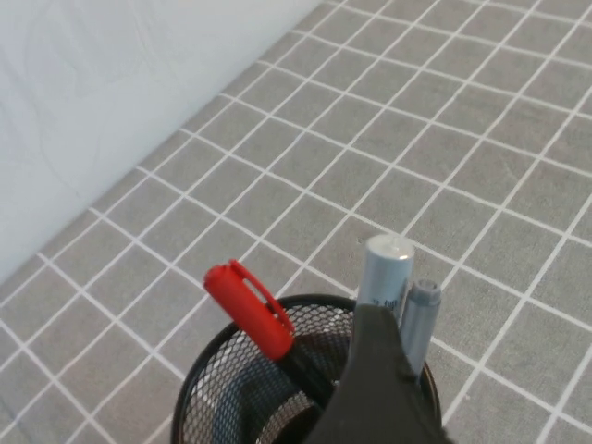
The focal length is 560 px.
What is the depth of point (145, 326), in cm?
34.7
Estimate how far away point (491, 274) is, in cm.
31.5
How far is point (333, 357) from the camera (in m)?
0.221
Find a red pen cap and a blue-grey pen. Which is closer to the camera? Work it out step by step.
Red pen cap: pixel (231, 279), depth ≈ 19.4 cm
Blue-grey pen: pixel (389, 252), depth ≈ 16.7 cm
Depths: 16.7 < 19.4
Closer: blue-grey pen
